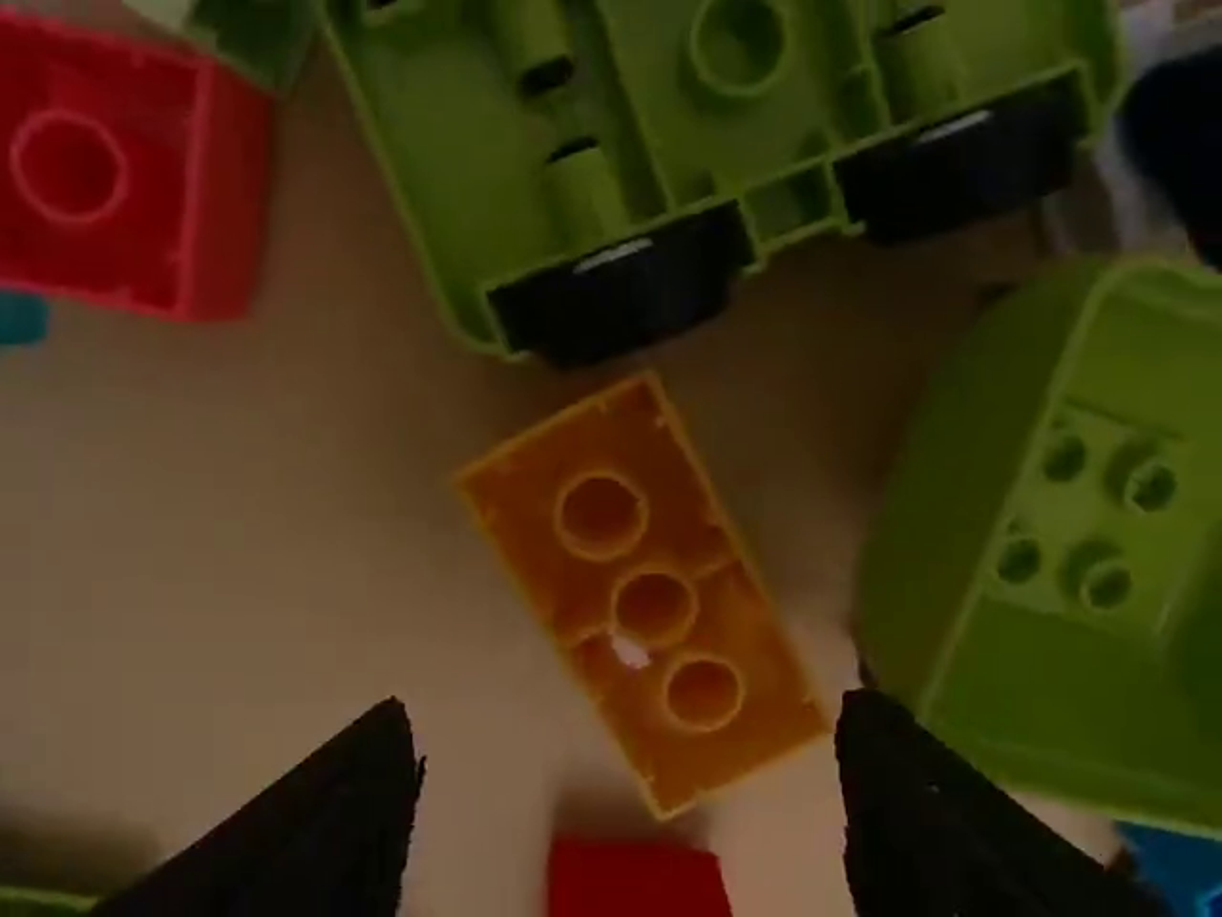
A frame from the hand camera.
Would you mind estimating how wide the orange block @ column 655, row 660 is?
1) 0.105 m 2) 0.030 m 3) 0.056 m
2
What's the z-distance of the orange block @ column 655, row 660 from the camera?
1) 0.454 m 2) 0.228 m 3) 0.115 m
3
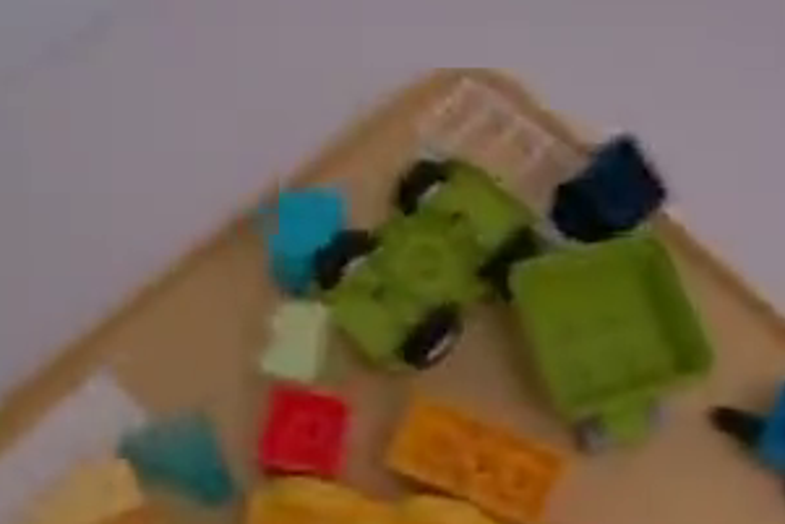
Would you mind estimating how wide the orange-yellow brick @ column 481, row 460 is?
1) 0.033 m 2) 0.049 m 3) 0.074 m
1
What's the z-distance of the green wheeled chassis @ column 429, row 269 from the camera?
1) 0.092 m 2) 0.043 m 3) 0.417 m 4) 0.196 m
3
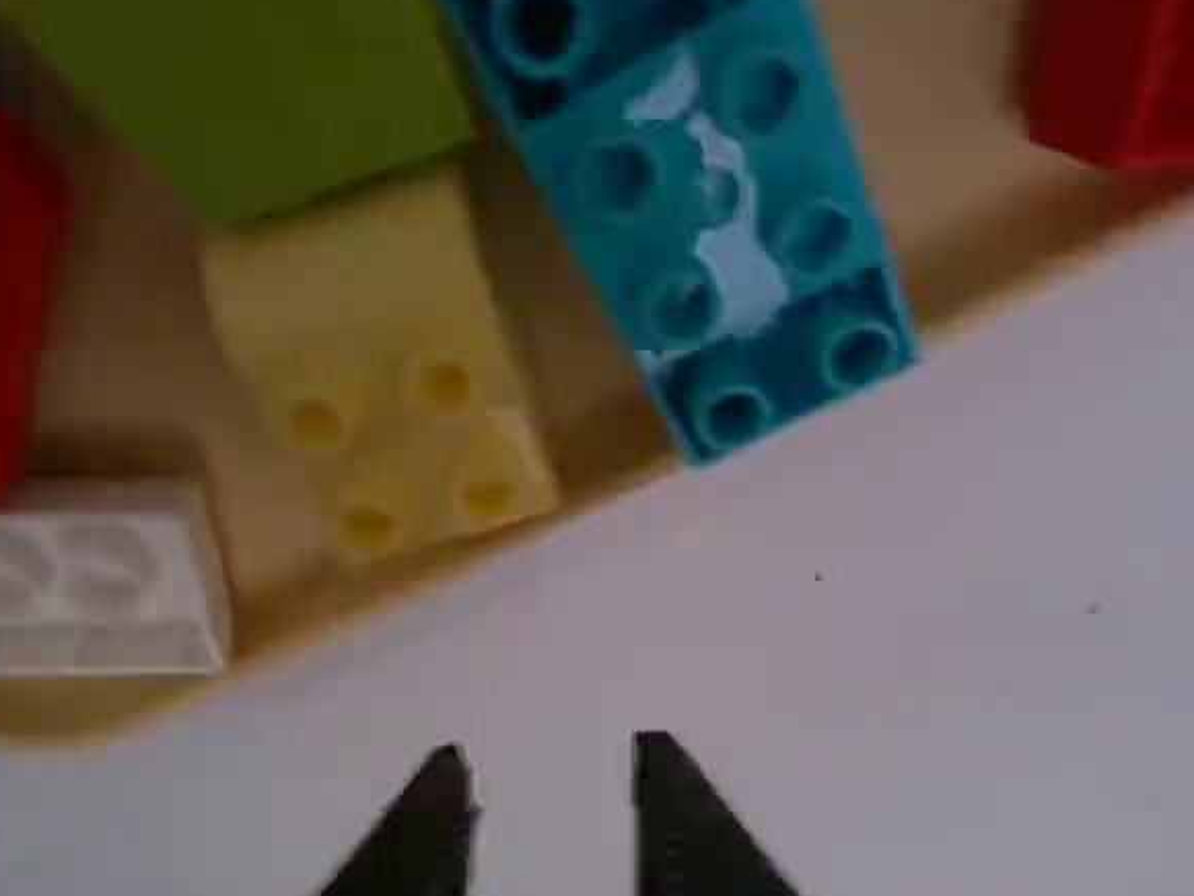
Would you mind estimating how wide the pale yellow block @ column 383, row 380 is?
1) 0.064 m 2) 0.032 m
2
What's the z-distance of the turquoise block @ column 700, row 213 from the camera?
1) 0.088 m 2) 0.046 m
1
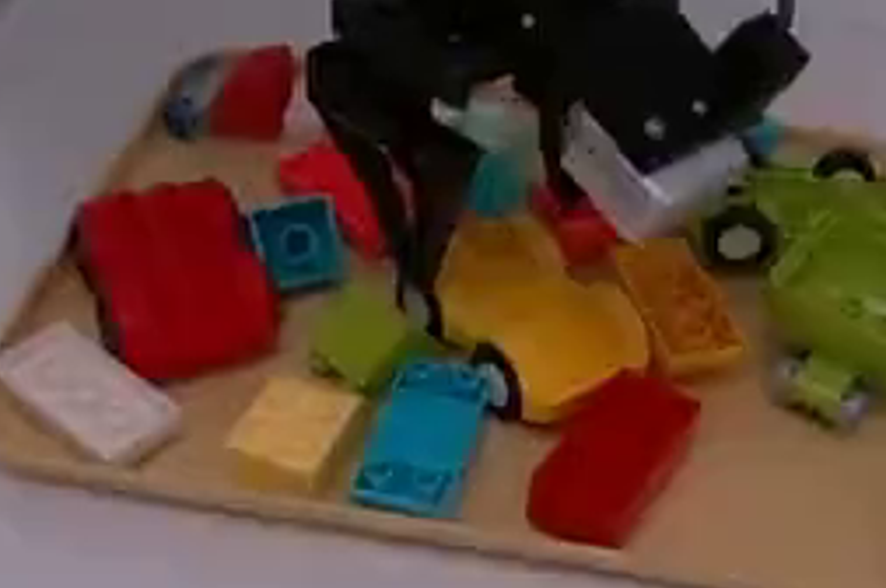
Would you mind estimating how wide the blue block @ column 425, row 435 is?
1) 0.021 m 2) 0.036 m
2
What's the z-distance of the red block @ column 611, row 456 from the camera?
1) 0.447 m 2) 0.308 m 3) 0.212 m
1
